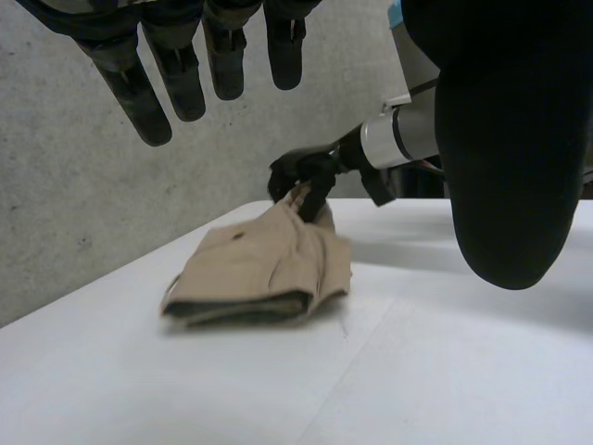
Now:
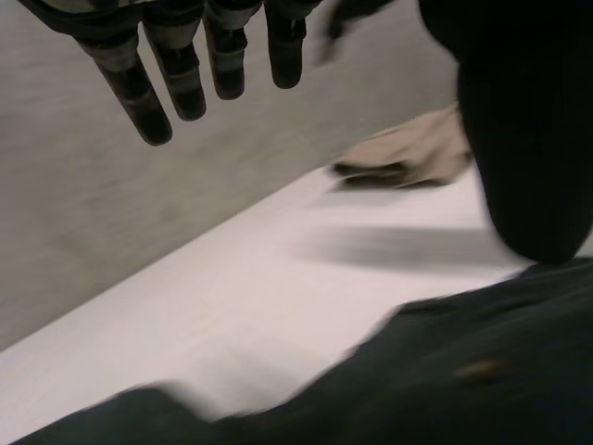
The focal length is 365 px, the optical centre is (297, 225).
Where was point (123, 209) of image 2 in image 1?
[27, 236]
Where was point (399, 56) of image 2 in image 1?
[332, 102]
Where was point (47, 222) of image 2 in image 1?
out of view
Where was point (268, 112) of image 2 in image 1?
[202, 143]
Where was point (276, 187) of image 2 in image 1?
[204, 220]
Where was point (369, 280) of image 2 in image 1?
[302, 344]
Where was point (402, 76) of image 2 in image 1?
[333, 121]
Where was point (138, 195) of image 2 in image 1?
[48, 221]
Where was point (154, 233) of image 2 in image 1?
[62, 264]
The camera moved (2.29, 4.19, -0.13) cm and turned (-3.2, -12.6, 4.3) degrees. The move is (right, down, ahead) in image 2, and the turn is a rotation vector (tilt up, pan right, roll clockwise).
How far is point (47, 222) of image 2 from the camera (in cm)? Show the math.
In image 1: out of view, so can't triangulate
Depth by eye ≈ 59.4 cm
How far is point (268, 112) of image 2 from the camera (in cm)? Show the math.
In image 1: (202, 143)
Lens distortion: small
Corrected for the turn = (202, 143) rotated by (3.2, 12.6, -4.3) degrees = (277, 129)
Parallax in y = 129 - 112 = 17 px
Pixels from centre = 129 - 225 = -96 px
Depth = (focal length · move down - pixels from centre · move ahead) / parallax = (365 · 4.19 - (-96) · (-0.13)) / 17 = (1529.35 - 12.48) / 17 = 1516.87 / 17 = 89.2 cm
